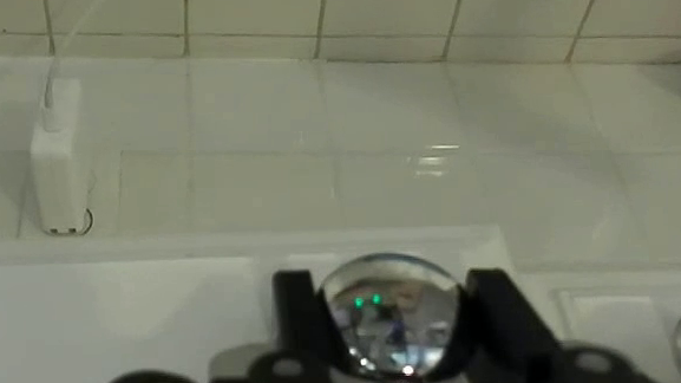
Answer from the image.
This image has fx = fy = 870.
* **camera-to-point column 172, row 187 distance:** 67.4 cm.
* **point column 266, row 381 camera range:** 12.1 cm.
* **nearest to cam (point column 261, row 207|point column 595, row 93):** Point column 261, row 207.
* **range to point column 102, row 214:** 64.6 cm.
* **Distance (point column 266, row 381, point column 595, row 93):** 74.1 cm.
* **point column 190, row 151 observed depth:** 70.0 cm.
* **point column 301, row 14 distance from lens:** 74.7 cm.
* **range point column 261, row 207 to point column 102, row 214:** 12.3 cm.
